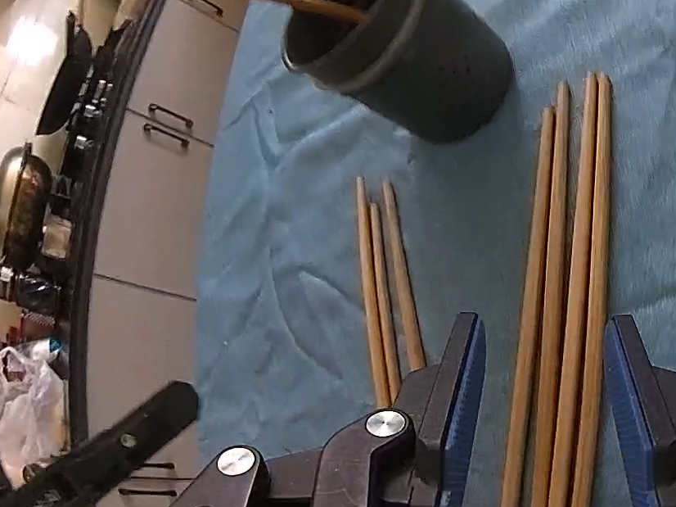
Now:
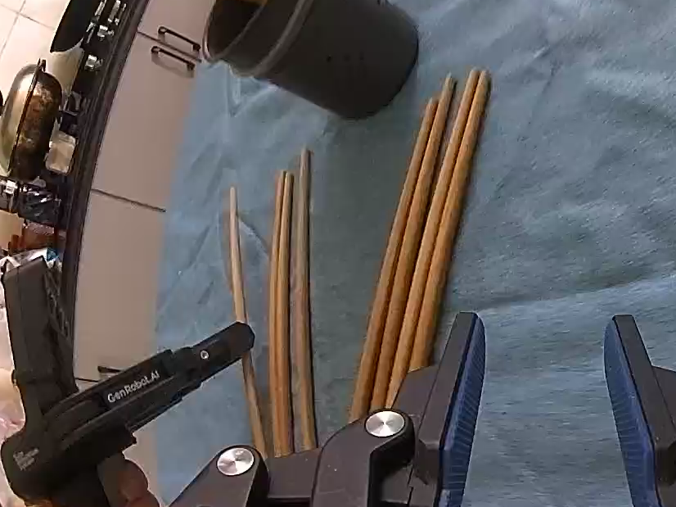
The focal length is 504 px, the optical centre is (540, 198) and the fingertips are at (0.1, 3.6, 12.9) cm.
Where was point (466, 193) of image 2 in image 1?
[612, 190]
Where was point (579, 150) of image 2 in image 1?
out of view
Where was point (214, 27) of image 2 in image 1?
[293, 47]
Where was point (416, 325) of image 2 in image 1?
[584, 334]
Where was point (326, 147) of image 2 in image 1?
[416, 174]
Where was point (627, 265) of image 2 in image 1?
out of view
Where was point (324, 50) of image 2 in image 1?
[436, 59]
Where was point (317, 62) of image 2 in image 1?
[427, 73]
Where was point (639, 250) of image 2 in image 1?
out of view
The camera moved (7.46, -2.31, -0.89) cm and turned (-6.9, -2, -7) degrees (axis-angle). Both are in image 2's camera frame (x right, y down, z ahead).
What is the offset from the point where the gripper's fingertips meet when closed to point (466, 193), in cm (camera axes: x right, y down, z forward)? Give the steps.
Match in image 1: (612, 190)
Lens distortion: small
With the camera's turn undone = (612, 190) rotated by (6.9, 2, 7) degrees = (635, 139)
Disparity in x = 635 - 466 = 169 px
Pixels from centre = 635 - 540 = 95 px
Depth = (focal length * move right - pixels from centre * move ahead) / disparity = (504 * 7.46 - 95 * (-0.89)) / 169 = (3759.84 - (-84.55)) / 169 = 3844.39 / 169 = 22.7 cm
Right of the camera = (x - centre x) * depth / focal length = (466 - 540) * 22.7 / 504 = -3.3 cm
Down from the camera = (y - centre y) * depth / focal length = (193 - 198) * 22.7 / 504 = -0.2 cm
From the fingertips = (right, down, depth) - fingertips = (-3.3, -0.2, 22.7) - (0.1, 3.6, 12.9) = (-3.4, -3.8, 9.8) cm
Would the fingertips close on that exact spot? no
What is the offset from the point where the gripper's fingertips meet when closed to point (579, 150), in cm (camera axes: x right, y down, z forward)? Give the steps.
Match in image 1: out of view, so can't triangulate
Depth: about 20.4 cm
Right of the camera = (x - centre x) * depth / focal length = (579 - 540) * 20.4 / 504 = 1.6 cm
Down from the camera = (y - centre y) * depth / focal length = (150 - 198) * 20.4 / 504 = -1.9 cm
From the fingertips = (right, down, depth) - fingertips = (1.6, -1.9, 20.4) - (0.1, 3.6, 12.9) = (1.5, -5.5, 7.5) cm
Would the fingertips close on that exact spot? no
